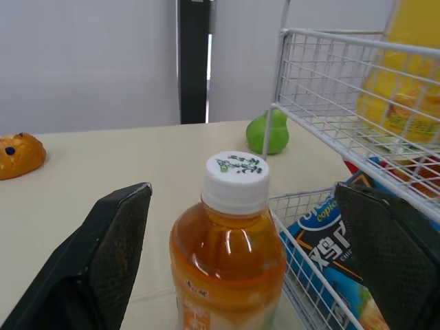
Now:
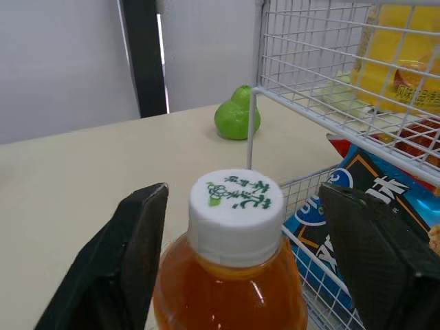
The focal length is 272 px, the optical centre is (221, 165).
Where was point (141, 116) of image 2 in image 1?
[181, 123]
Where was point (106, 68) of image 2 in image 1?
[158, 77]
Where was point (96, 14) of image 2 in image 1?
[156, 31]
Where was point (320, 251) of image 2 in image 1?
[313, 253]
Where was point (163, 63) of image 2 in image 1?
[208, 79]
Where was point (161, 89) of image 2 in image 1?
[203, 101]
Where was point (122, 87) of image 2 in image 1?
[168, 95]
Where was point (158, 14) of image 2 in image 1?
[210, 34]
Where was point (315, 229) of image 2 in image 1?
[312, 233]
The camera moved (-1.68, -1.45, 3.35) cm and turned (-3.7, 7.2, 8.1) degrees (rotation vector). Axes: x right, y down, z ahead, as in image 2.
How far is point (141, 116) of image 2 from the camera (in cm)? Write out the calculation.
Match in image 1: (181, 123)
Lens distortion: small
With the camera's turn undone = (181, 123) rotated by (3.7, -7.2, -8.1) degrees = (138, 112)
Shift in y = 112 - 116 = -4 px, too small to triangulate
Depth: about 67.2 cm
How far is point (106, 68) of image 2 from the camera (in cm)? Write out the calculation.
Match in image 1: (158, 77)
Lens distortion: small
With the camera's turn undone = (158, 77) rotated by (3.7, -7.2, -8.1) degrees = (105, 66)
Shift in y = 66 - 68 = -2 px, too small to triangulate
Depth: about 59.7 cm
